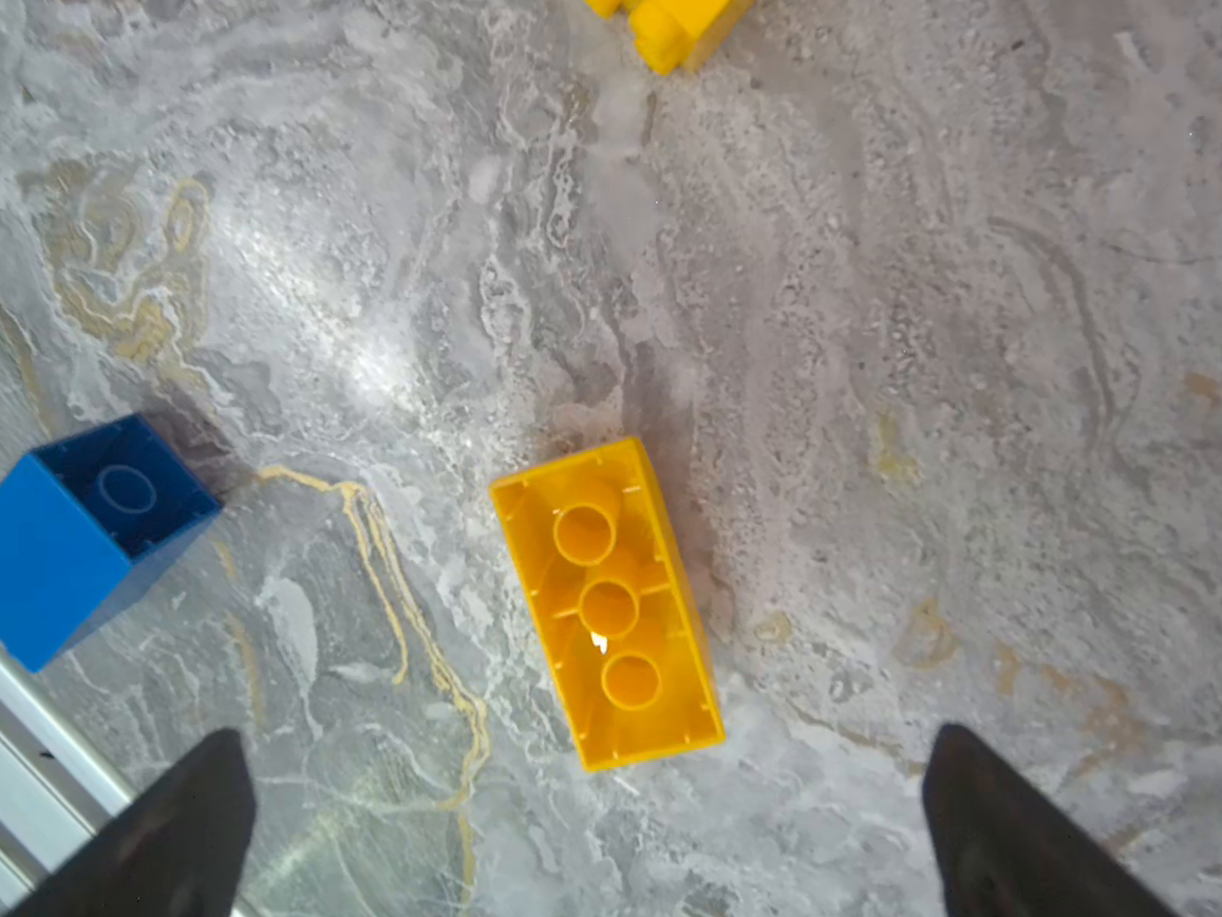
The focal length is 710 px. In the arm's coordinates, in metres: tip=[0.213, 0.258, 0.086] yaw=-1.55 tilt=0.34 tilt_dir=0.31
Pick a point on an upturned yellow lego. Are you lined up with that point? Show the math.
Upturned yellow lego: pixel (605, 612)
Where the gripper would land: (607, 584)
Gap right in the image ≈ 0.000 m
Gap up in the image ≈ -0.006 m
Image right, in the arm's axes = (cos(yaw), sin(yaw)) = (cos(-1.55), sin(-1.55)) = (0.021, -1.000)
Image up, in the arm's axes = (-sin(yaw), cos(yaw)) = (1.000, 0.021)
Move = gap right · image right + gap up · image up = 0.000 · (0.021, -1.000) + (-0.006) · (1.000, 0.021) = (-0.006, 0.000) m
Target = tip + move = (0.213, 0.258) + (-0.006, 0.000) = (0.207, 0.258) m
Distance to move = √((-0.006)² + 0.000²) = 0.006 m
Lined up (within 0.02 m)? 0.006 < 0.02, so yes
